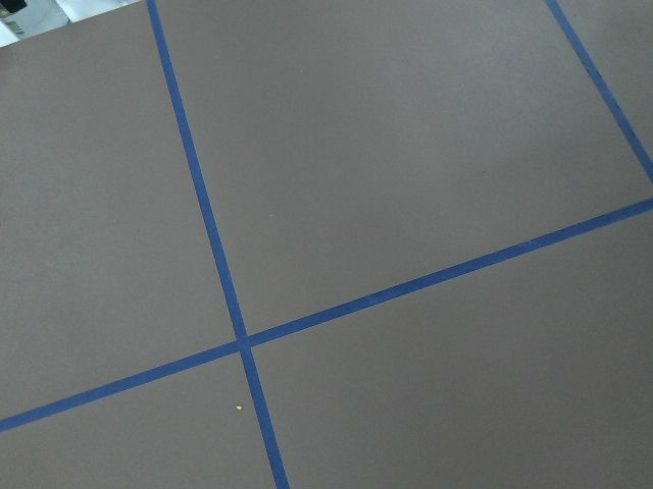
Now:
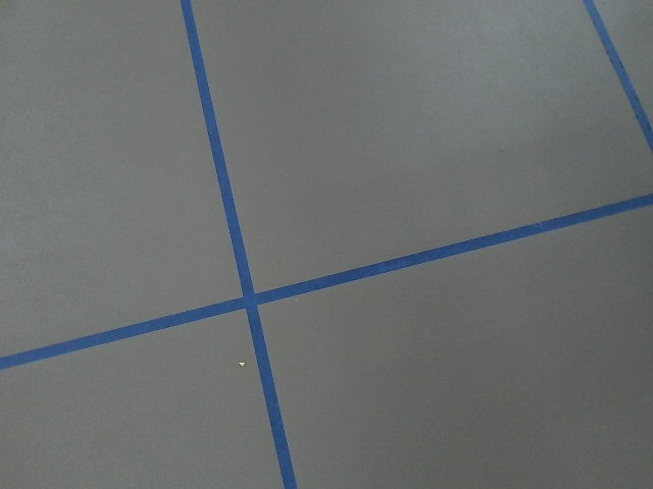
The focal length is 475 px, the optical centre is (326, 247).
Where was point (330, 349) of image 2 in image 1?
[325, 387]
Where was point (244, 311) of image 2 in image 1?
[238, 354]
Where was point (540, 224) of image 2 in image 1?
[529, 242]
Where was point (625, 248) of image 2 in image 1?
[620, 259]
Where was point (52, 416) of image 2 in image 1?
[57, 473]
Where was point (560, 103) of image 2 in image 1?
[539, 119]
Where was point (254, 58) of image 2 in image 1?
[234, 105]
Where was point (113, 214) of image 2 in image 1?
[107, 268]
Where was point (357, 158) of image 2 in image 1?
[340, 192]
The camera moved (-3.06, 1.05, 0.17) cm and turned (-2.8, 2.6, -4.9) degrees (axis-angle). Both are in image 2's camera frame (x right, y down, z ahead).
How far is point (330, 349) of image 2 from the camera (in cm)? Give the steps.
Same point in image 1: (325, 387)
Lens distortion: small
With the camera's turn undone = (325, 387) rotated by (2.8, -2.6, 4.9) degrees = (293, 361)
Shift in x = 293 - 330 = -37 px
Pixels from centre = 293 - 326 = -33 px
Depth = (focal length * move right - pixels from centre * move ahead) / shift = (475 * (-3.06) - (-33) * 0.17) / (-37) = (-1453.5 - (-5.61)) / (-37) = -1447.89 / (-37) = 39.1 cm
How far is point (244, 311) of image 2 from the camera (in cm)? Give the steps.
Same point in image 1: (238, 354)
Lens distortion: small
With the camera's turn undone = (238, 354) rotated by (2.8, -2.6, 4.9) degrees = (209, 322)
Shift in x = 209 - 244 = -35 px
Pixels from centre = 209 - 326 = -117 px
Depth = (focal length * move right - pixels from centre * move ahead) / shift = (475 * (-3.06) - (-117) * 0.17) / (-35) = (-1453.5 - (-19.89)) / (-35) = -1433.61 / (-35) = 41.0 cm
